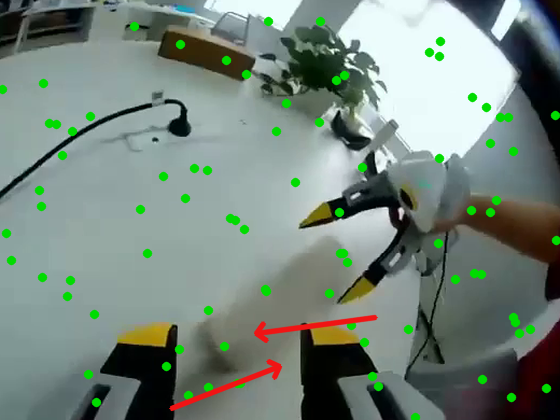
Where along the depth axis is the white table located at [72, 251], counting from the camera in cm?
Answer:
13.1 centimetres.
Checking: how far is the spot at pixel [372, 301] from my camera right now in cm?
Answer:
36.7 centimetres.
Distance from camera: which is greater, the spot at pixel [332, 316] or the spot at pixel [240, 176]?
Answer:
The spot at pixel [240, 176].
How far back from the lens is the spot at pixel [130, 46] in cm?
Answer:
42.4 centimetres.
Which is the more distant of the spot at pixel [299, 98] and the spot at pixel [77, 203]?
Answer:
The spot at pixel [299, 98].
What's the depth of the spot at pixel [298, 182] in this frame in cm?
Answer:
43.8 centimetres.
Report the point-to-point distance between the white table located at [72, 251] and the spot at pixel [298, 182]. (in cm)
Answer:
38.2 centimetres.
